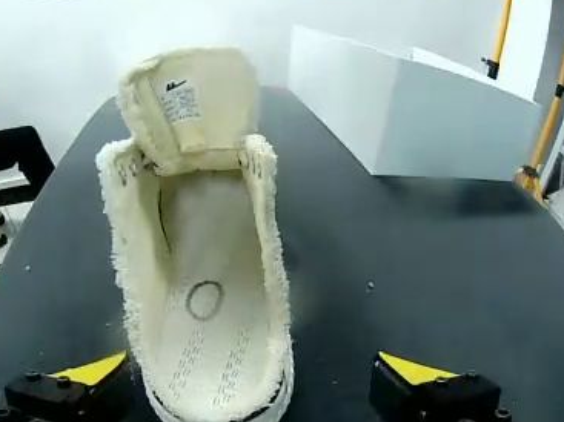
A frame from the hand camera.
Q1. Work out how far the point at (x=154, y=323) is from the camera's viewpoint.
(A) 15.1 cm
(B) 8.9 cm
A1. (A)

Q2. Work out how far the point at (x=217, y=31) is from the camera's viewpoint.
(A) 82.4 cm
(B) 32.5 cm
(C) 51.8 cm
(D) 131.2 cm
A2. (D)

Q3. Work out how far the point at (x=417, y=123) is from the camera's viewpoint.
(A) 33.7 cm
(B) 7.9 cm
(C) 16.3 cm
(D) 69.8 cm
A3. (A)

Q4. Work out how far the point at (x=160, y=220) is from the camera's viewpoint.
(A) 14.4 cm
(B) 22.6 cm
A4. (B)

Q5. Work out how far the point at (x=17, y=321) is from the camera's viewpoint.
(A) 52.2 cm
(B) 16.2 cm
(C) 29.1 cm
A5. (B)

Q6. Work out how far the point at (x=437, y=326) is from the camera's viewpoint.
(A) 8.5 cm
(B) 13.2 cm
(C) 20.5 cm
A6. (C)

